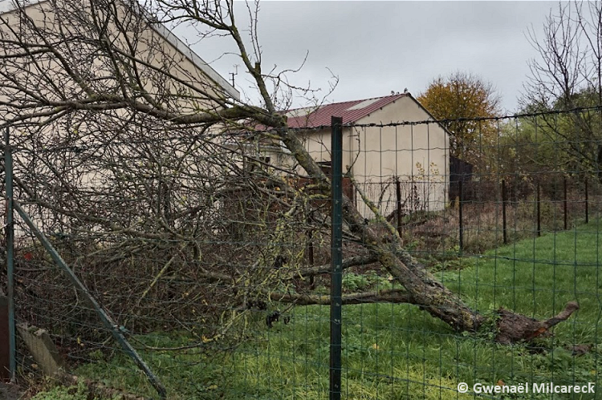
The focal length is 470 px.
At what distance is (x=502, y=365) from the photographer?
3.80 metres

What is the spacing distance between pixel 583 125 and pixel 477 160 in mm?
4232

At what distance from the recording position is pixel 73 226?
409 cm

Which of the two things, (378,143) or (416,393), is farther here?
(378,143)

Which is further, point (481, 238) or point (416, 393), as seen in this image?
point (481, 238)

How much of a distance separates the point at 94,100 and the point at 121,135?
1.35 feet

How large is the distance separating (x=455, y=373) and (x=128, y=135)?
134 inches

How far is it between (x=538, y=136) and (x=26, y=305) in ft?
45.4

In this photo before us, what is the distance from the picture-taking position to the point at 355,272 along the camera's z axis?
7.36 m

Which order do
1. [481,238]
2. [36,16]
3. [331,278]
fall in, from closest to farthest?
[331,278], [36,16], [481,238]

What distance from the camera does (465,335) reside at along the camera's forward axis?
4270 millimetres

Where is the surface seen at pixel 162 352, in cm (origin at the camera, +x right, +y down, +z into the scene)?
(-122, 134, 410)

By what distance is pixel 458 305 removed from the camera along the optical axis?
14.9ft

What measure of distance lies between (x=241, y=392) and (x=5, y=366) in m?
2.07

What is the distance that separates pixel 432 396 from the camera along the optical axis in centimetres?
314

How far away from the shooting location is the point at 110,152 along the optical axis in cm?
388

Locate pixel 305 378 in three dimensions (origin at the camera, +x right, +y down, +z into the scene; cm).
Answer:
(3, 137, 358)

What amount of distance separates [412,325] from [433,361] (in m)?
1.00

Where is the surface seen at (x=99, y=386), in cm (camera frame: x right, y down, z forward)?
(-151, 140, 348)

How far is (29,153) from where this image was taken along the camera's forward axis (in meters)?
4.01

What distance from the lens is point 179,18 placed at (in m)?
4.34

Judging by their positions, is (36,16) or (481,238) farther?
(481,238)

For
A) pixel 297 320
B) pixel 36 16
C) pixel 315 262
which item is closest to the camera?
pixel 297 320
